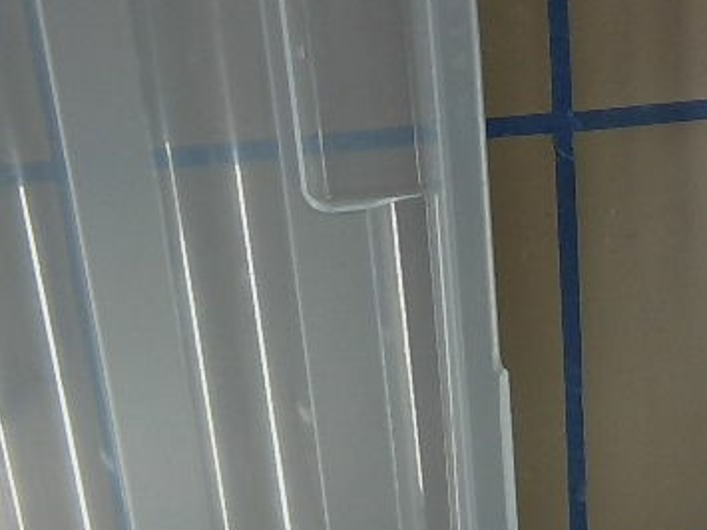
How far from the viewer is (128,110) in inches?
17.60

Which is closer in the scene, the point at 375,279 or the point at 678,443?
the point at 375,279

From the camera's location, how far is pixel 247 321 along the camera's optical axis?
1.509ft

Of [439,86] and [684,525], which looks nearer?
[439,86]

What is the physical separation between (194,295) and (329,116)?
111mm

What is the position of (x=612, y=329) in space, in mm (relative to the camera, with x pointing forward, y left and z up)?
(479, -137, -34)

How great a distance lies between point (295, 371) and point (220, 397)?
4.3 cm

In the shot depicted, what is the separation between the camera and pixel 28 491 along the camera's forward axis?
467 millimetres

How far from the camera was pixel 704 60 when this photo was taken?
45.2cm

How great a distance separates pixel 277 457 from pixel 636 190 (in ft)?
0.748

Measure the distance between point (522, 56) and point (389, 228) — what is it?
0.108 metres

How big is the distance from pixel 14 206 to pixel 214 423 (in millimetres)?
142

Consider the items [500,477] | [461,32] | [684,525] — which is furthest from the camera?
[684,525]

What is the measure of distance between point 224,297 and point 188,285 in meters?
0.019

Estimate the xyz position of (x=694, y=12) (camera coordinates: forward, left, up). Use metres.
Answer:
(0.447, -0.167, 0.124)

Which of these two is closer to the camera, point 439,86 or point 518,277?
point 439,86

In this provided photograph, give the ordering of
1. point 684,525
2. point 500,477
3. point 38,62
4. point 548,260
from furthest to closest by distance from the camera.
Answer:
point 684,525, point 548,260, point 38,62, point 500,477

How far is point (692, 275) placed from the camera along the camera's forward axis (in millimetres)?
474

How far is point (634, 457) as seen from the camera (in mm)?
494

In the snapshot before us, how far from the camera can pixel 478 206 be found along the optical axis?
0.889 ft

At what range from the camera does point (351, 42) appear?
42.4cm

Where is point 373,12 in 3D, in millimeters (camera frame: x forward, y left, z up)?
(418, -9, 112)

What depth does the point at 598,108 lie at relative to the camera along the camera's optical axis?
45.6 centimetres
